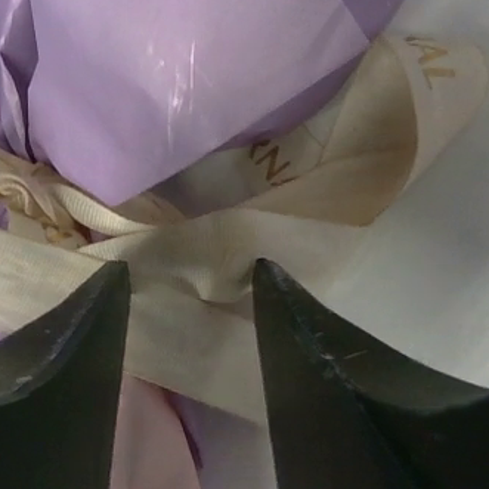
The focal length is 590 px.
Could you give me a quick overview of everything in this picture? A cream ribbon with some gold lettering loops and twists across the view, next to shiny purple material. Two dark gripper fingers reach in from the bottom, close to the ribbon. The surface on the right is pale and plain, and there is something pinkish near the bottom.
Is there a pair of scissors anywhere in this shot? No, none in view.
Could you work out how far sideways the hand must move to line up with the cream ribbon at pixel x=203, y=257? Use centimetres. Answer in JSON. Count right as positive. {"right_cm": 0.4}
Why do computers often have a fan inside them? The fan moves air over hot parts such as the processor to keep them from overheating.
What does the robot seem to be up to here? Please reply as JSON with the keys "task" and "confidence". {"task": "grasping or handling a strip of ribbon", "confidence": "medium"}
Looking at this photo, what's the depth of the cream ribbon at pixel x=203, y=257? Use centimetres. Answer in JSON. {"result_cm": 14.5}
